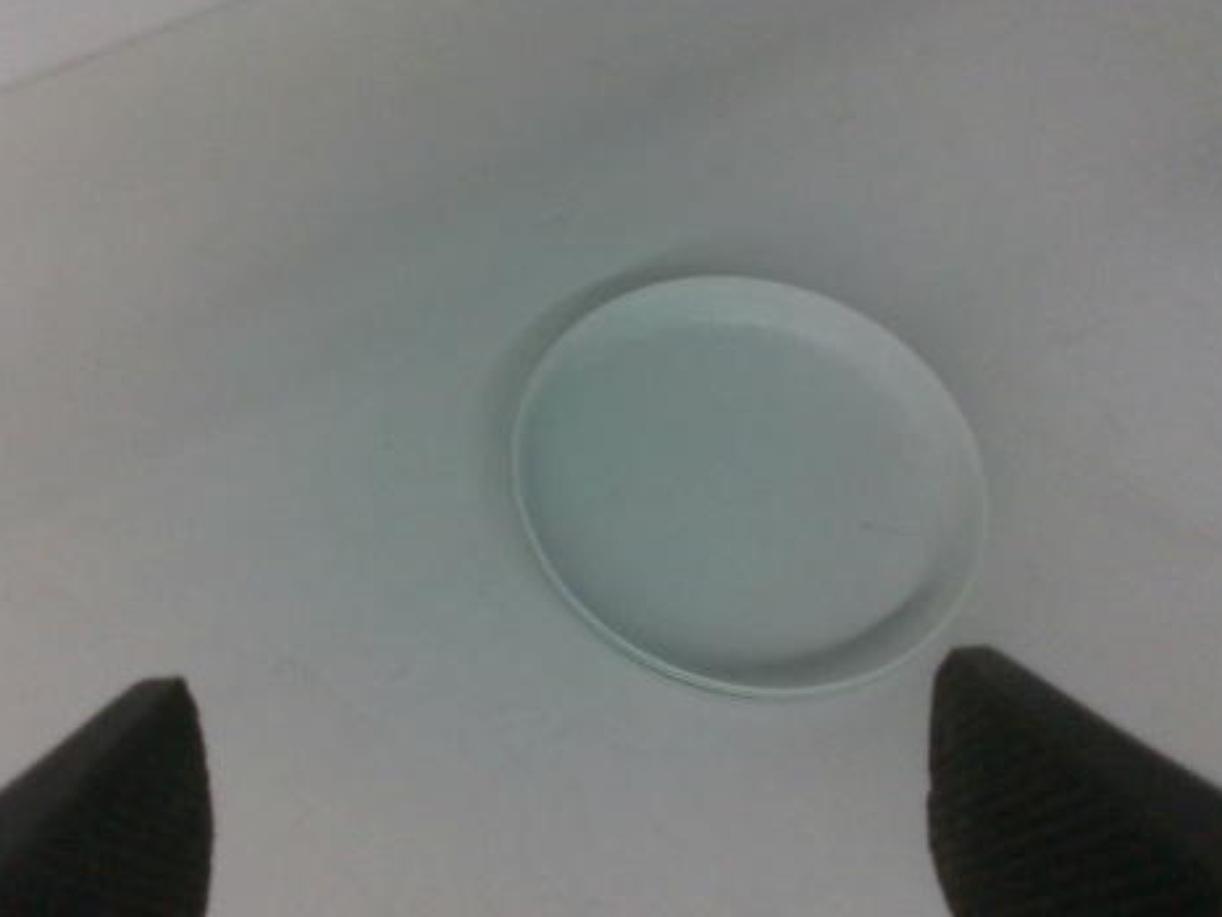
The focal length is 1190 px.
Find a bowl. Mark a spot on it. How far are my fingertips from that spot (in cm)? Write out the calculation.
Where the fingertips would meet: at (591, 735), depth ≈ 11.9 cm
Bowl: at (755, 484), depth ≈ 49.3 cm
Forward = object depth - fingertip depth = 49.3 - 11.9 = 37.4 cm
Right of the fingertips ≈ 8.0 cm
Down from the fingertips ≈ -1.4 cm
Distance = √(forward² + right² + down²) = √(37.4² + 8.0² + (-1.4)²) = 38.3 cm
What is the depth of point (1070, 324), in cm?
53.7
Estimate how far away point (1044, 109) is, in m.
0.60
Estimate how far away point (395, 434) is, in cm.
50.8
